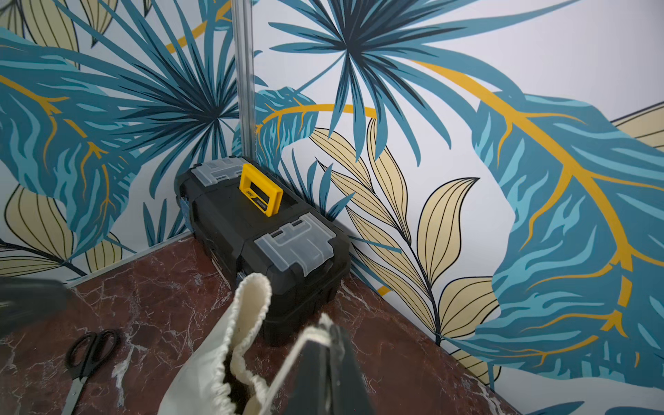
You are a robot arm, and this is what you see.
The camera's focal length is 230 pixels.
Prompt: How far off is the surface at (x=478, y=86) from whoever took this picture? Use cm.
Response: 32.5 centimetres

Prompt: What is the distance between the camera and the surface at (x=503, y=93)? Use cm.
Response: 31.1 centimetres

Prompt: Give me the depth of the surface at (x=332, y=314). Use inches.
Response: 20.4 inches

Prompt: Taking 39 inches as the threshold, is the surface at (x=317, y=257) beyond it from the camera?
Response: no

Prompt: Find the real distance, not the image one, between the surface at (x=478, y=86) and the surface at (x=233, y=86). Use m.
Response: 0.563 metres

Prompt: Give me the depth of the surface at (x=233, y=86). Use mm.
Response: 620 millimetres

